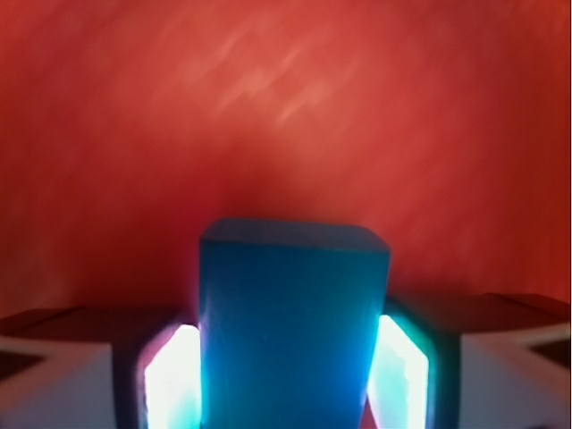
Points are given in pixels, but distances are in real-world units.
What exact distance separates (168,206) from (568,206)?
11.2 centimetres

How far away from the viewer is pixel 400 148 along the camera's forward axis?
0.070 metres

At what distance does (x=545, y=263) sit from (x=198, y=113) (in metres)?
0.106

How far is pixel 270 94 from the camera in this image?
0.066 meters

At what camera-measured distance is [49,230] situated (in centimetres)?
6.7

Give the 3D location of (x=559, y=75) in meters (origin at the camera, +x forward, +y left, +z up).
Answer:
(0.070, -0.079, 0.039)

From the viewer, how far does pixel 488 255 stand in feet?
0.256

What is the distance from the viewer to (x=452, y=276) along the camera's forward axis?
0.078 metres

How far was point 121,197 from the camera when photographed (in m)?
0.067

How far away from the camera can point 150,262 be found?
7.1cm

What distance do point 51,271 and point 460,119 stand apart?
108mm

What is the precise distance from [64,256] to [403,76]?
0.092m

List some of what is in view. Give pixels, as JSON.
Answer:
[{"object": "blue block", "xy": [291, 313]}]

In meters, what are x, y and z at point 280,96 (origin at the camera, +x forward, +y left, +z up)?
(0.066, -0.002, 0.028)

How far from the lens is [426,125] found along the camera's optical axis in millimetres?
70
